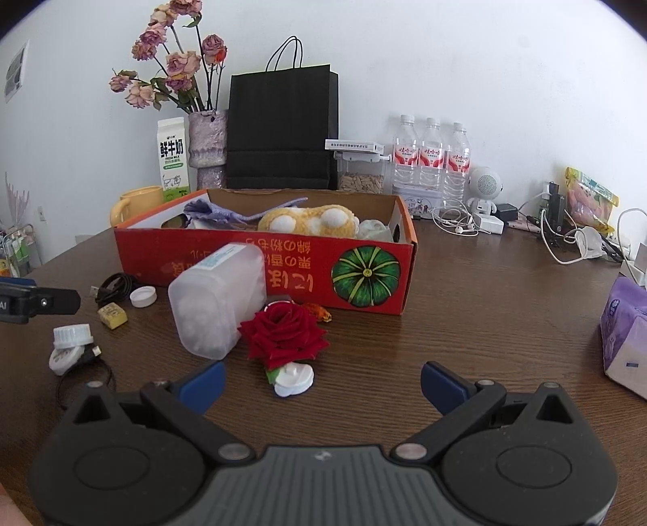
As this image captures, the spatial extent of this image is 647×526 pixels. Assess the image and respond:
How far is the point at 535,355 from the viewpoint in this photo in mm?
220

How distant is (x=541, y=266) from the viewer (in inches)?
16.08

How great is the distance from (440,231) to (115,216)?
1.980ft

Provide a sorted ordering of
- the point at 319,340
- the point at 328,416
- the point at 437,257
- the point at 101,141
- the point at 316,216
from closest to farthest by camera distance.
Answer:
the point at 328,416
the point at 319,340
the point at 316,216
the point at 437,257
the point at 101,141

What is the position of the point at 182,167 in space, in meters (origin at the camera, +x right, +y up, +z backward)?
(-0.352, 0.310, -0.642)

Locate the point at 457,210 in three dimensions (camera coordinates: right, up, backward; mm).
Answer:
(311, 189, -633)

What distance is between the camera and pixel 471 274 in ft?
1.205

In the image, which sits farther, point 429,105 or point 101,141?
point 101,141

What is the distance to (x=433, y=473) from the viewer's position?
0.158 ft

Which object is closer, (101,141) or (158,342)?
(158,342)

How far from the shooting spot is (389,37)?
52.2cm

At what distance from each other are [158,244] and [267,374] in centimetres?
19.0

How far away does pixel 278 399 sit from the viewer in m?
0.185

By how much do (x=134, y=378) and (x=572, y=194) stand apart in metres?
0.924

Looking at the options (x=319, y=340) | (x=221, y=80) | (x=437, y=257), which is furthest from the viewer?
(x=221, y=80)

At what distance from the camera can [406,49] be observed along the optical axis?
532mm

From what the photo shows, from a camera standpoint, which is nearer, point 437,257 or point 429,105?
point 437,257

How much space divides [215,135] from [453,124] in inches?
22.48

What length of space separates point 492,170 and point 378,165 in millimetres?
281

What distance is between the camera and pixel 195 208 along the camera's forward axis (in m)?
0.316

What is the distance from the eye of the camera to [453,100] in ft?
1.863

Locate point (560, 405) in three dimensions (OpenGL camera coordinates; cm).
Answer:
(6.9, -3.3, -6.3)

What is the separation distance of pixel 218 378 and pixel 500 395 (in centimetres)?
10.2
